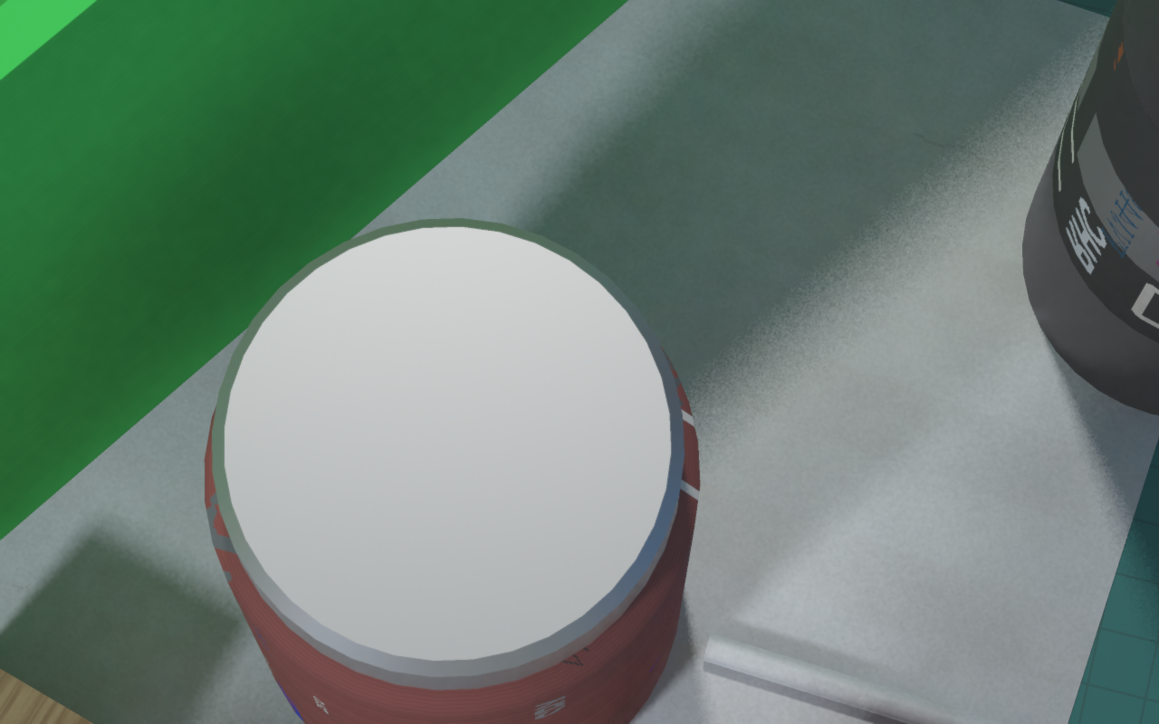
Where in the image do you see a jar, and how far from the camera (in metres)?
[454,483], 0.482 metres

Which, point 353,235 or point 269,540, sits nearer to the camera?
point 269,540

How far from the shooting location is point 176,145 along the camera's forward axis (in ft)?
1.649

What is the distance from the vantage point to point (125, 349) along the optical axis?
1.840ft

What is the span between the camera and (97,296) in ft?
1.737

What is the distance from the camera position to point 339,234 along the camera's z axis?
600 millimetres

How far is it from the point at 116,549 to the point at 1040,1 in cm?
19.7

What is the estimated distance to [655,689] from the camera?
586 millimetres

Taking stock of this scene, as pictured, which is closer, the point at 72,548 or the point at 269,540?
the point at 269,540

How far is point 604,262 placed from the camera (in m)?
0.607

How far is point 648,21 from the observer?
619mm

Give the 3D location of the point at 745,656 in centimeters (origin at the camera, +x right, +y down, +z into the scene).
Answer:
(2.9, 5.1, 58.3)

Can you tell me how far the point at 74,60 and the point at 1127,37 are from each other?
15.5 cm

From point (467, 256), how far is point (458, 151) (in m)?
0.123

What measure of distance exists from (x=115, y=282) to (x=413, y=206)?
91 mm

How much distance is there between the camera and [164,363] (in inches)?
22.95

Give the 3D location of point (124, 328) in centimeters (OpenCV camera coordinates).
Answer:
(-7.5, -0.5, 55.2)

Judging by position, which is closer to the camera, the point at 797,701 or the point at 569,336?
the point at 569,336
